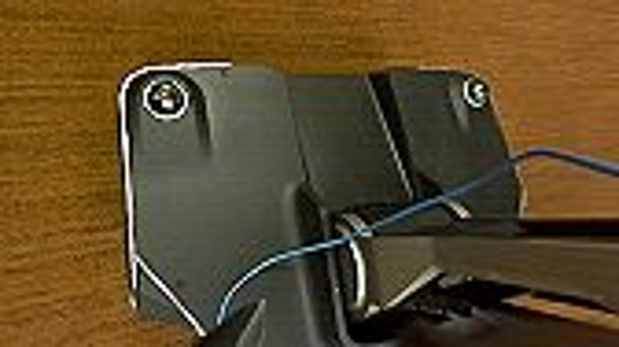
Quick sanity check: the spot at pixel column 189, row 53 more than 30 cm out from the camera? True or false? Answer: True.
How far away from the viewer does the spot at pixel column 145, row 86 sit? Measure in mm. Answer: About 422 mm.
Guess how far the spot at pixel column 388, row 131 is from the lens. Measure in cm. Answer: About 58.3 cm.
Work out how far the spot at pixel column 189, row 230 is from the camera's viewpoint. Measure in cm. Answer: About 40.5 cm.
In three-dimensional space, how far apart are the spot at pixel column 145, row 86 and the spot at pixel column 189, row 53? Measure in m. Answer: About 0.356 m.
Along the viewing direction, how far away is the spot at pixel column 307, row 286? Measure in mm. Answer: About 416 mm.
